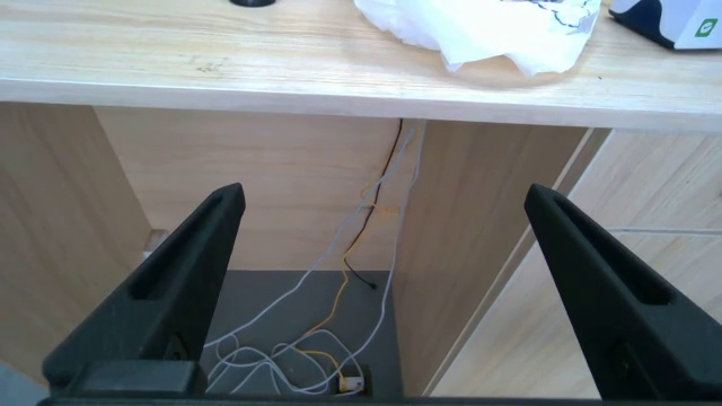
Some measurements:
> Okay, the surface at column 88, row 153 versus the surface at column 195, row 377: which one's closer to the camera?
The surface at column 195, row 377.
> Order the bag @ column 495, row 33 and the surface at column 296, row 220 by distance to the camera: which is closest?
The bag @ column 495, row 33 is closer.
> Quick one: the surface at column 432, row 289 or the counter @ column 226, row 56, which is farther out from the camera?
I'd go with the surface at column 432, row 289.
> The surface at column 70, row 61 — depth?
It's about 0.27 meters away.
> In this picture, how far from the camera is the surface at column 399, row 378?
It's roughly 1.07 meters from the lens.
